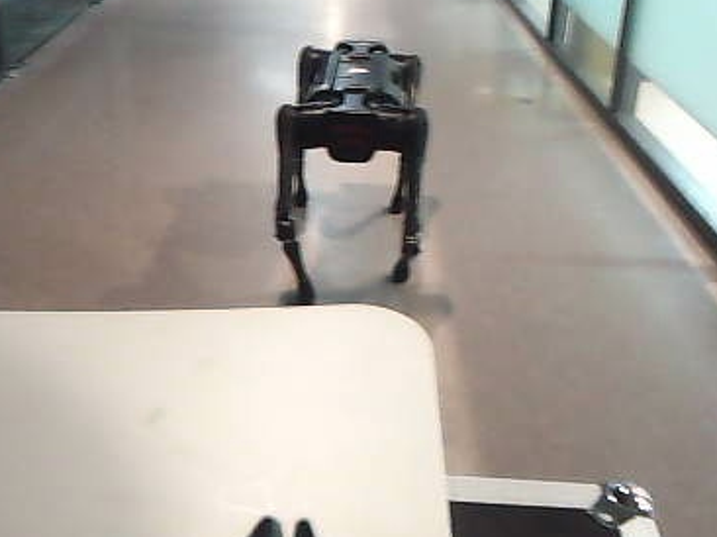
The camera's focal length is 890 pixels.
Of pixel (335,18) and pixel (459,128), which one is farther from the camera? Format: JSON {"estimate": "pixel (335,18)"}
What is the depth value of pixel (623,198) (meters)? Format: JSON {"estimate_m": 2.56}
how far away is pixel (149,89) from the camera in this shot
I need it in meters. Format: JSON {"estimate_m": 3.34}
